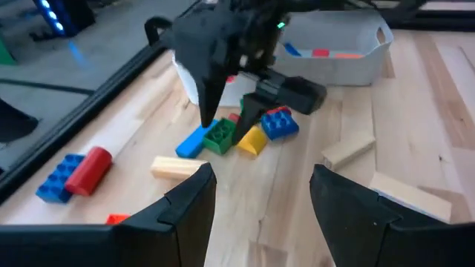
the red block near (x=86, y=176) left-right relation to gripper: left
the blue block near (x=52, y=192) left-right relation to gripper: left
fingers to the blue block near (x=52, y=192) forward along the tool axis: 15.1 cm
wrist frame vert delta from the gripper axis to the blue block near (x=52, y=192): down by 10.8 cm
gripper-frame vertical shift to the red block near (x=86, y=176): down by 9.6 cm
